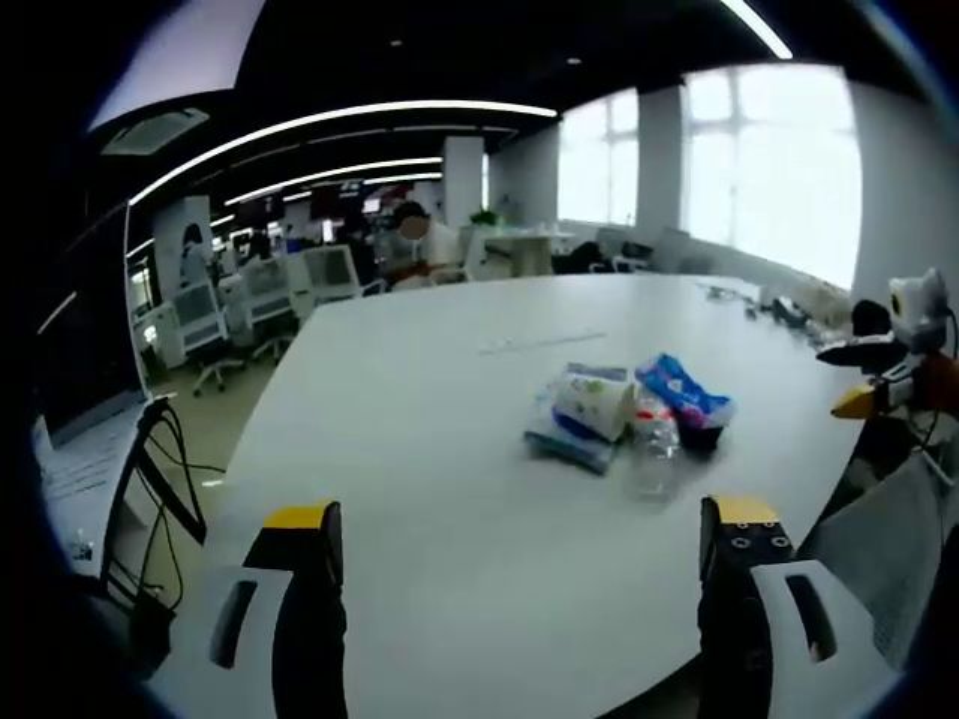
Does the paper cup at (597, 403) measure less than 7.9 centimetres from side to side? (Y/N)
Y
